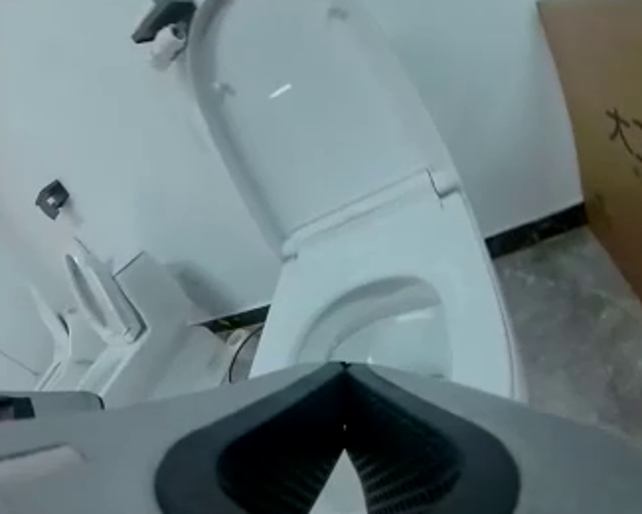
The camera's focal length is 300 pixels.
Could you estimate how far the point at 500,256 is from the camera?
33.4 in
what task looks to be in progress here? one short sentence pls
The gripper is facing a toilet with its lid up, perhaps to close or clean it, but the exact task isn't clear.
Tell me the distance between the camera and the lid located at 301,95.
19.3 in
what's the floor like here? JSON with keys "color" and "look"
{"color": "grey", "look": "smooth, stone-like with faint mottling"}
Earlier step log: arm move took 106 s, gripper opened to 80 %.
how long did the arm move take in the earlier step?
106 s
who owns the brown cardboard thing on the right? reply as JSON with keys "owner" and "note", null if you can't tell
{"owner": null, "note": "can't tell the owner from the photo"}
